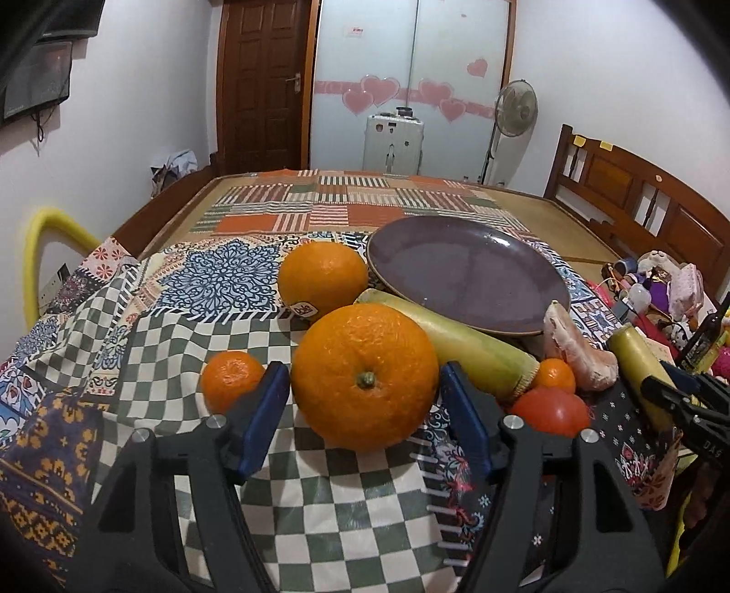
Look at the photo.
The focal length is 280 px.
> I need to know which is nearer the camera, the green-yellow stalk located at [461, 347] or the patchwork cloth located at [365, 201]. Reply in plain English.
The green-yellow stalk is the nearer one.
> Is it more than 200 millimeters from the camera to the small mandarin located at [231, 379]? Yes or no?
No
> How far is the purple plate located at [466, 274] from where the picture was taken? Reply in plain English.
The depth is 248 millimeters.
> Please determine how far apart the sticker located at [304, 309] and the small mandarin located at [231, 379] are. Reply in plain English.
Approximately 67 millimeters.
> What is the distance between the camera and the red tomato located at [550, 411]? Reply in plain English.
Depth: 97 millimeters.
